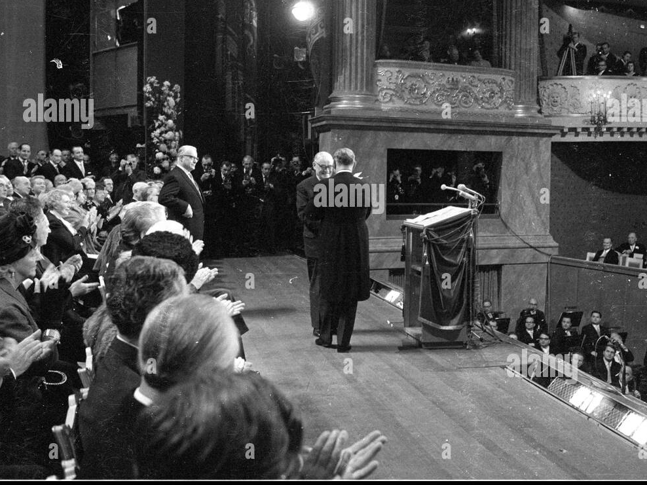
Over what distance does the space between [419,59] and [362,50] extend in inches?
55.3

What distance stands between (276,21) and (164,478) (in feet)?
44.2

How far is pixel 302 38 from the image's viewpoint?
573 inches

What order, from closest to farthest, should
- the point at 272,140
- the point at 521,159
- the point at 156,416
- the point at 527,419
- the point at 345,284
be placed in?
the point at 156,416 → the point at 527,419 → the point at 345,284 → the point at 521,159 → the point at 272,140

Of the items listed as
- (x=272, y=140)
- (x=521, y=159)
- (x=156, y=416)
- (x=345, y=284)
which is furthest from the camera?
(x=272, y=140)

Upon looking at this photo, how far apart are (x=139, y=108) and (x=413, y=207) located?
5.30 metres

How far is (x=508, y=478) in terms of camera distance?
3.49 metres

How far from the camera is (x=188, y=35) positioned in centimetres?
1292

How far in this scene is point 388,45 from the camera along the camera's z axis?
13172mm

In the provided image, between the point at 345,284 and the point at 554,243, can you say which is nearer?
the point at 345,284

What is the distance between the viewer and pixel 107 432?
213 centimetres

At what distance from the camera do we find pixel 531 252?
1219 centimetres

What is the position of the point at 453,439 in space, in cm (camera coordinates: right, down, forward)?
(76, 116, 398)

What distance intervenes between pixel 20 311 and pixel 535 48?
37.0ft

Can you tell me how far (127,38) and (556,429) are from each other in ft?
35.9

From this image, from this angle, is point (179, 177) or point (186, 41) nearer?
point (179, 177)

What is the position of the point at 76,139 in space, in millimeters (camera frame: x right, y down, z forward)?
(-4204, -1753, 11669)

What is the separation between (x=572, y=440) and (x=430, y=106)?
8.29 meters

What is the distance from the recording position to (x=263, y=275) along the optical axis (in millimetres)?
9937

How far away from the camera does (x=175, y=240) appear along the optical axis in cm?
279

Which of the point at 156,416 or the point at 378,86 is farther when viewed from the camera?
the point at 378,86

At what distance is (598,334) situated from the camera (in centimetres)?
1013

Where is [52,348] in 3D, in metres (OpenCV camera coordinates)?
(-1.25, 0.49, 3.19)
